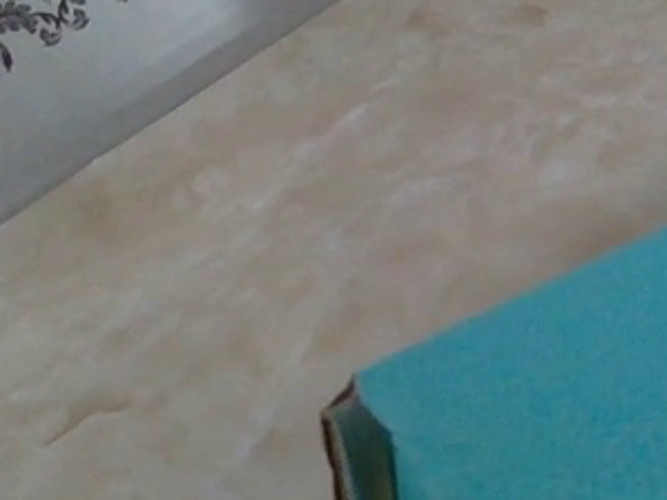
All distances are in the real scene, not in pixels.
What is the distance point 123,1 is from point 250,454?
215 millimetres

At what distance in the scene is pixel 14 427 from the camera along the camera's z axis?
284 mm

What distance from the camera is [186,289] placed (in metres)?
0.305

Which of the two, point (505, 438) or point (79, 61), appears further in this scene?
point (79, 61)

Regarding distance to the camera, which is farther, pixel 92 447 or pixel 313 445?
pixel 92 447

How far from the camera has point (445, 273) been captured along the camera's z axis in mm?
275

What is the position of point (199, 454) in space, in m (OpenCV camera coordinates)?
(-0.038, 0.059, 0.254)

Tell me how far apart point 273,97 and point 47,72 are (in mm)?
91

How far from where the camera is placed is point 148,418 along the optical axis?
0.269 meters

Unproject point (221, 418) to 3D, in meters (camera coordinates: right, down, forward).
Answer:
(-0.033, 0.050, 0.261)

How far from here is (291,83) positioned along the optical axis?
0.371 metres

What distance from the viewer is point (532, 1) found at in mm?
362

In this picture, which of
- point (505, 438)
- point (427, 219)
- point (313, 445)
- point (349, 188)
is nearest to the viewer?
point (505, 438)

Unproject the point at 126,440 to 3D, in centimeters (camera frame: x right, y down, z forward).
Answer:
(-6.2, 5.7, 26.6)

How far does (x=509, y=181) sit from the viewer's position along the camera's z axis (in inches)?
11.57

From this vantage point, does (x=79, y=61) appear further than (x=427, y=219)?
Yes

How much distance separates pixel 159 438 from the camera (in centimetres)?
26.3

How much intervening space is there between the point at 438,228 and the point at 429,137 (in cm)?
4.7

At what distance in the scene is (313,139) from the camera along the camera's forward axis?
340 millimetres

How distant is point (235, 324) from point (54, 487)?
0.072 m

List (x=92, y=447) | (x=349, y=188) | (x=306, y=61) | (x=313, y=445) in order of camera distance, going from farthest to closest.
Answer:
(x=306, y=61), (x=349, y=188), (x=92, y=447), (x=313, y=445)

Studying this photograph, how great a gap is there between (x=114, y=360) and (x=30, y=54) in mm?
145

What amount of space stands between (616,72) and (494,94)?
45 mm
